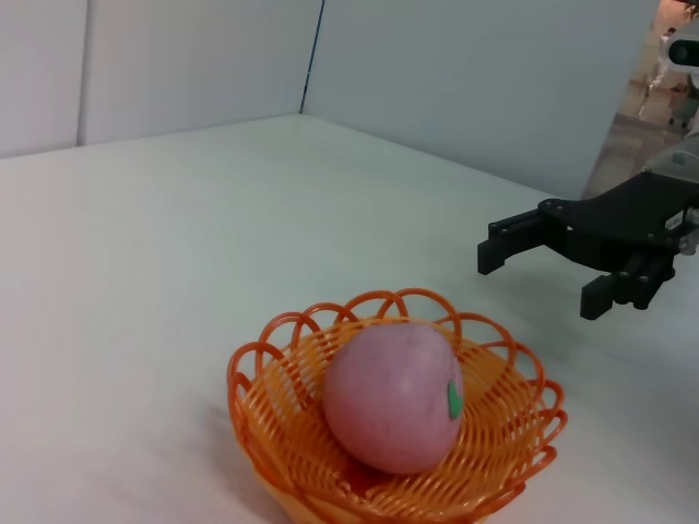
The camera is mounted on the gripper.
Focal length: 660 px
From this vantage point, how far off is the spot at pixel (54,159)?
Approximately 0.53 m.
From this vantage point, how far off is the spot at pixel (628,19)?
Approximately 0.74 m.
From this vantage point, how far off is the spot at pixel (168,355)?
Approximately 0.32 m.
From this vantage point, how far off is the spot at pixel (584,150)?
Approximately 0.80 m.
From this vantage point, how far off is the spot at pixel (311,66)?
Approximately 0.87 m.
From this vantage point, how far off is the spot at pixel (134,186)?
Approximately 0.51 m.
